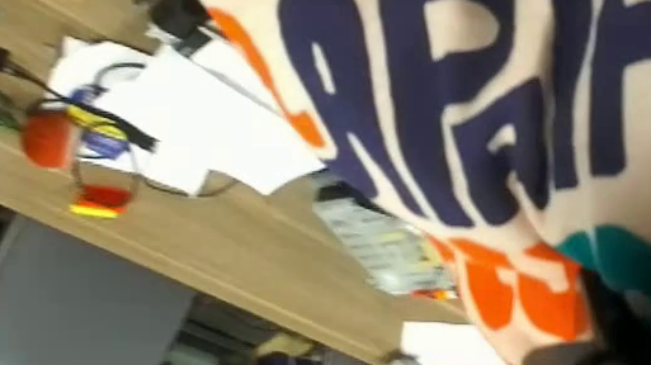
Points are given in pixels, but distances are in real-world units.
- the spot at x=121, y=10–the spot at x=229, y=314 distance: 252.8cm
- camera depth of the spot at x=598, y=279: 13.2cm
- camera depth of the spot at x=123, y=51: 124.9cm
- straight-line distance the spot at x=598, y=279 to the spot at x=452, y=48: 4.2cm
